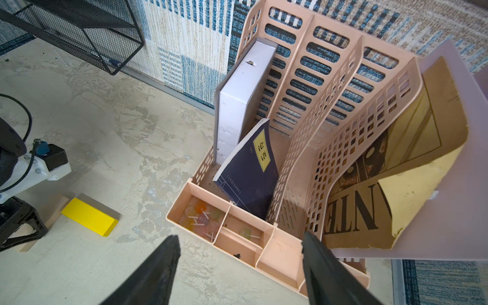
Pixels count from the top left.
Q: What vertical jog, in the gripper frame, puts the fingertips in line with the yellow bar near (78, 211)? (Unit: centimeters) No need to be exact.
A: Down 15 centimeters
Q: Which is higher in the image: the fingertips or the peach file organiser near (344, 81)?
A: The peach file organiser near (344, 81)
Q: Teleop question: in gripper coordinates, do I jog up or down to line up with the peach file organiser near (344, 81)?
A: Up
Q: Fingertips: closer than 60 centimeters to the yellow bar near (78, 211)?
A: Yes
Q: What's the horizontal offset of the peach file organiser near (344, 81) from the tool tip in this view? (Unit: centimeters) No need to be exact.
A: Right 15 centimeters
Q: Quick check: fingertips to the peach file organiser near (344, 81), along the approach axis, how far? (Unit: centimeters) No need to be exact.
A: 21 centimeters
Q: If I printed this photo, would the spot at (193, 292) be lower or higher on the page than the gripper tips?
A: Lower
